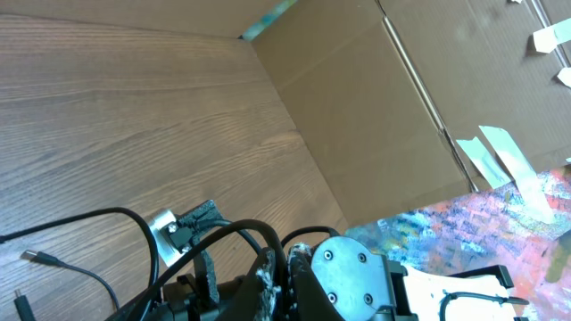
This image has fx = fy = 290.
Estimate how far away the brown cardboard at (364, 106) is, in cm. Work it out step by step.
Physical size ≈ 41.2 cm
Edge pixels: (303, 137), (412, 82)
Size in pixels = √((412 − 303)² + (137 − 82)²) = 122 px
Distance = focal length × physical size ÷ size in pixels = 290 × 41.2 ÷ 122 = 97.9 cm
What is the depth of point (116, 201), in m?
0.50
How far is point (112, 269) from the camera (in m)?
0.46
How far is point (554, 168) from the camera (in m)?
0.79
